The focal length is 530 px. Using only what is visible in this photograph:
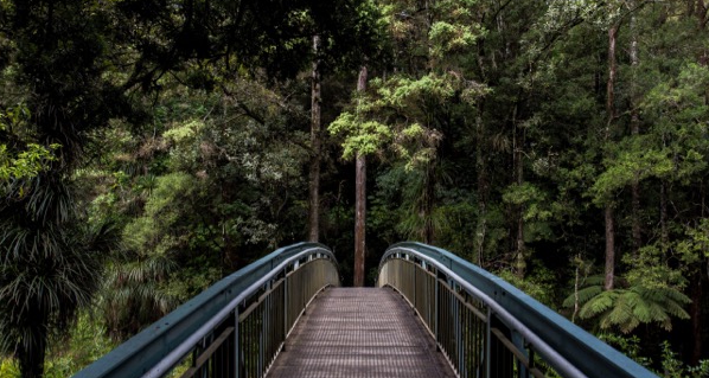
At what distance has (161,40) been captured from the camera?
829 cm

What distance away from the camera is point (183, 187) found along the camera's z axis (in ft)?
61.9

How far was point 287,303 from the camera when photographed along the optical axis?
6.70m

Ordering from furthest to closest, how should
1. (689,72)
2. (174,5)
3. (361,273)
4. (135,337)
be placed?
(361,273)
(689,72)
(174,5)
(135,337)

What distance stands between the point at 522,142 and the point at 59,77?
48.2 feet

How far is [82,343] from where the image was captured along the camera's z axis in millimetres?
15007

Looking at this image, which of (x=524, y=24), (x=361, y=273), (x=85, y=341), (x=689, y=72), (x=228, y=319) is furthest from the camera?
(x=361, y=273)

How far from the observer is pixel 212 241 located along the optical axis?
71.1 ft

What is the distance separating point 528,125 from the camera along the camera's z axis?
17.0 meters

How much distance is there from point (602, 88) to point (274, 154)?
11.6 meters

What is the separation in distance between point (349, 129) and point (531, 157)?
614 centimetres

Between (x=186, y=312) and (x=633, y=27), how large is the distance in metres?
16.3

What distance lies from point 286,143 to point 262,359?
15861 mm

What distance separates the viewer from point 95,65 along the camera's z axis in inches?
310

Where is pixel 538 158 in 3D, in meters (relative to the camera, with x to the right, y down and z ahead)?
(6.14, -1.03, 17.67)

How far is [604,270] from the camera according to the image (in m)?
18.0

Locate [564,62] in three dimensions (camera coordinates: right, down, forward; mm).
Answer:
(6686, -4029, 16884)

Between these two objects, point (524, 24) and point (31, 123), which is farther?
point (524, 24)

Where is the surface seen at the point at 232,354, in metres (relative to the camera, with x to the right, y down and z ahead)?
(-0.87, 1.19, 3.82)

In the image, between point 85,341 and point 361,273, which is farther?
point 361,273

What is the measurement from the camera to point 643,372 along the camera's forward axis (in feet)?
5.22

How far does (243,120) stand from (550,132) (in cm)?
1116

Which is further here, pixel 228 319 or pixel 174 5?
pixel 174 5
